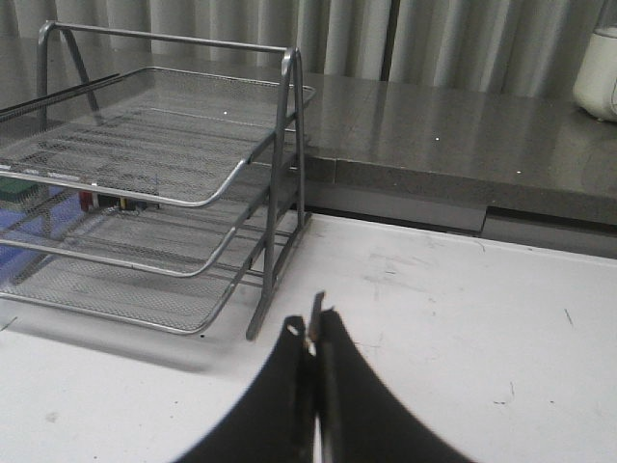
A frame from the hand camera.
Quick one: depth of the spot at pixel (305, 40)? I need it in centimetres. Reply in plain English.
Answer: The camera is separated from the spot at pixel (305, 40) by 126.9 centimetres.
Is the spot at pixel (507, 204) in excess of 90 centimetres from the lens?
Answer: No.
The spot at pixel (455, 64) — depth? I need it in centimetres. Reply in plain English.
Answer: The estimated depth of the spot at pixel (455, 64) from the camera is 126.5 centimetres.
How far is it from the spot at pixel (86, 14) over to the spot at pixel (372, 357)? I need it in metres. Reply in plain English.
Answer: The 3D distance between the spot at pixel (86, 14) and the spot at pixel (372, 357) comes to 1.282 metres.
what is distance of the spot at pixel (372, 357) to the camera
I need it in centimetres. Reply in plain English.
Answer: The distance between the lens and the spot at pixel (372, 357) is 47.6 centimetres.
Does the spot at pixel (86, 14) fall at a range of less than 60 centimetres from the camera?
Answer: No.
